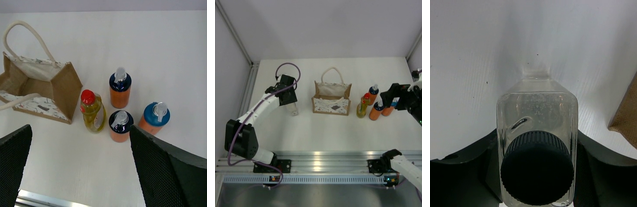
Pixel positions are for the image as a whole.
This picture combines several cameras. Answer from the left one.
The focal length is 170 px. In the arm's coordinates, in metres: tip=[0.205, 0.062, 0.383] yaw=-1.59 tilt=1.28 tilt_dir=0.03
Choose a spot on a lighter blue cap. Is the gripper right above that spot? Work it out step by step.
Lighter blue cap: at (153, 119)
Going straight down, the gripper lands at: (103, 161)
Offset right in the picture ≈ 0.121 m
Offset up in the picture ≈ 0.074 m
Picture right, in the arm's axes = (cos(yaw), sin(yaw)) = (cos(-1.59), sin(-1.59)) = (-0.019, -1.000)
Picture up, in the arm's axes = (-sin(yaw), cos(yaw)) = (1.000, -0.019)
Move = offset right × picture right + offset up × picture up = 0.121 × (-0.019, -1.000) + 0.074 × (1.000, -0.019) = (0.072, -0.122) m
Target = tip + move = (0.205, 0.062) + (0.072, -0.122) = (0.277, -0.060) m
Length of the move = √(0.072² + (-0.122)²) = 0.142 m
Lined up (within 0.02 m)? 0.142 ≥ 0.02, so no
